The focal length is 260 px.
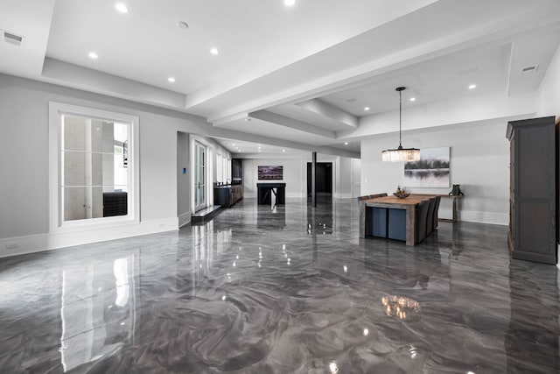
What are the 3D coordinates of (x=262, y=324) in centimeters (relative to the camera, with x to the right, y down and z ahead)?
(-14, 110, 210)

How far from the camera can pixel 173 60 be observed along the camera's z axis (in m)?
4.15

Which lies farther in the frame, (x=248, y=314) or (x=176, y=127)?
(x=176, y=127)

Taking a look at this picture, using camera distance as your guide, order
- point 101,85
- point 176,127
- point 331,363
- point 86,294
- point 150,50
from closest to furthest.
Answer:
point 331,363 → point 86,294 → point 150,50 → point 101,85 → point 176,127

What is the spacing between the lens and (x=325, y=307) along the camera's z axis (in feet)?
7.74

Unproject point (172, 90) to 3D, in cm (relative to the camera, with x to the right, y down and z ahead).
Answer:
(-224, -201, 550)

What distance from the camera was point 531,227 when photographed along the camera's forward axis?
3.57 m

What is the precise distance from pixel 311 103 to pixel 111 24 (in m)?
4.01

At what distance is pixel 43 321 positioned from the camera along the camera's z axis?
2164 mm

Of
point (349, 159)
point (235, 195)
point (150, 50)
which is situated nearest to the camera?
point (150, 50)

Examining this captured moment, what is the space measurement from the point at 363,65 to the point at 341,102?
2.98 meters

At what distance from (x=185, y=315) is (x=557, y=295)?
3564 millimetres

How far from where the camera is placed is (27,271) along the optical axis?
11.0ft

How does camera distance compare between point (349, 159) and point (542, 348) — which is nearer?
point (542, 348)

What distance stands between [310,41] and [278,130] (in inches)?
164

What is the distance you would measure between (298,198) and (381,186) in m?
6.98

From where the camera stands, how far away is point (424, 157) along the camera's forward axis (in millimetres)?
7707

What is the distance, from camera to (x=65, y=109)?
14.9ft

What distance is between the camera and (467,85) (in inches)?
210

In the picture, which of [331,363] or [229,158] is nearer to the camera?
[331,363]

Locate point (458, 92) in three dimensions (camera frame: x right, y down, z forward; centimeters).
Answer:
(394, -208, 580)

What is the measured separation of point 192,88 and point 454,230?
6.45m

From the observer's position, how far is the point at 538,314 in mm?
2238
